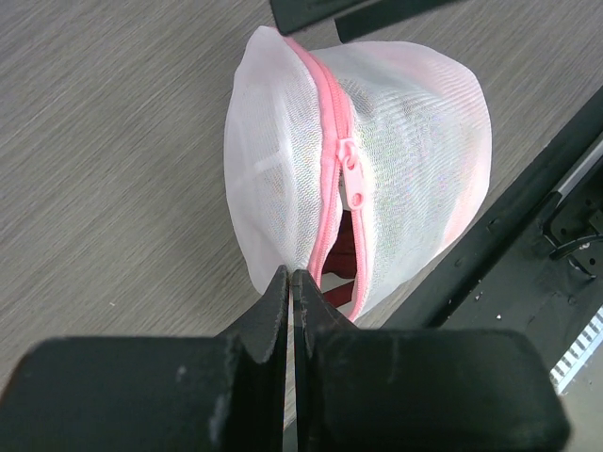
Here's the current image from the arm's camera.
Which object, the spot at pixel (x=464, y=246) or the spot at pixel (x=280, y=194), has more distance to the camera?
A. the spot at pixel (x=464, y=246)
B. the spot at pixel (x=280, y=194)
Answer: A. the spot at pixel (x=464, y=246)
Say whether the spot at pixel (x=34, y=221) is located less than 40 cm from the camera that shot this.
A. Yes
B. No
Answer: A. Yes
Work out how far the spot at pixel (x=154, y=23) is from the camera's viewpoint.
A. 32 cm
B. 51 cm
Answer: A. 32 cm
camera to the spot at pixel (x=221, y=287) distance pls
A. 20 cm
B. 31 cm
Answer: B. 31 cm
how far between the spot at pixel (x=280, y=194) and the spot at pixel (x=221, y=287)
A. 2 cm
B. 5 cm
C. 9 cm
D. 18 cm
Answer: D. 18 cm
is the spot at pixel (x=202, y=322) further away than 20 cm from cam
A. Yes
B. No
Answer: A. Yes
